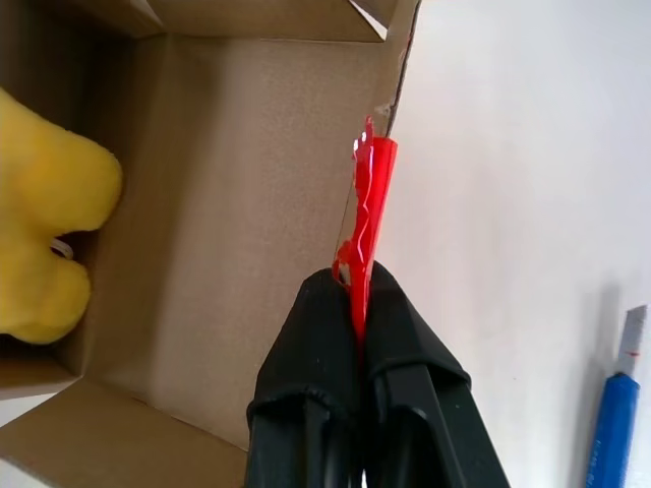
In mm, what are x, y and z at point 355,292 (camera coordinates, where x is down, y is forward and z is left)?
(9, 69, -7)

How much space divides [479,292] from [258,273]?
107 millimetres

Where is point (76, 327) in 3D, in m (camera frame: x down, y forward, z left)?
(0.040, 0.180, 0.108)

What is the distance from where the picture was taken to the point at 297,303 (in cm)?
7.1

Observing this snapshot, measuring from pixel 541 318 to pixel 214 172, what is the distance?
6.59 inches

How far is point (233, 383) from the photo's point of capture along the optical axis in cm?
16.1

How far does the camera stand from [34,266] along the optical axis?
14.9 centimetres

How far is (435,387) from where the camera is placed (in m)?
0.060

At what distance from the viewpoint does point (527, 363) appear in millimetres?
189

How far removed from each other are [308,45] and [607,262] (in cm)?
17.3

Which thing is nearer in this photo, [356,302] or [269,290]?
[356,302]

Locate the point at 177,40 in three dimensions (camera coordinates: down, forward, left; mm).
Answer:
(-95, 191, 67)

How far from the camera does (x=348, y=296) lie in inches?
2.81

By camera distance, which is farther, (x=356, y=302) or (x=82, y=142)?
(x=82, y=142)

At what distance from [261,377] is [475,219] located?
16.1 cm

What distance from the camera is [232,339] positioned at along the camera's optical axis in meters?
0.162

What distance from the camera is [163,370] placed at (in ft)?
0.559

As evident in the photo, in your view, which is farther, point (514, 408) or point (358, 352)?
point (514, 408)

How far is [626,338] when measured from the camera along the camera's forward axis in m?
0.189

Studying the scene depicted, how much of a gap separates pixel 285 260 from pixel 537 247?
0.410 ft

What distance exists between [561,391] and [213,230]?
17.8 centimetres
